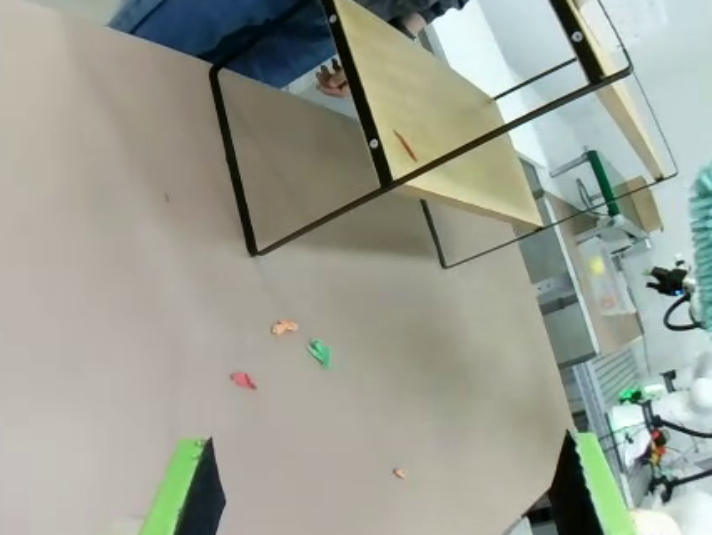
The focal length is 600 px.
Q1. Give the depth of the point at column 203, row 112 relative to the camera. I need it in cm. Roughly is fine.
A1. 61

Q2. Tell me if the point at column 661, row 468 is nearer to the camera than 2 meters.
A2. No

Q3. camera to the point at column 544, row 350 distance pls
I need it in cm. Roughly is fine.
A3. 123

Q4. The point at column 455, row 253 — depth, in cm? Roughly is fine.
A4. 101

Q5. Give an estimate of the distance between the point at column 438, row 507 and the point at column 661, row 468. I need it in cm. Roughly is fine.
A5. 218

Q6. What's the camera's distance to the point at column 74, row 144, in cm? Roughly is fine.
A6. 45

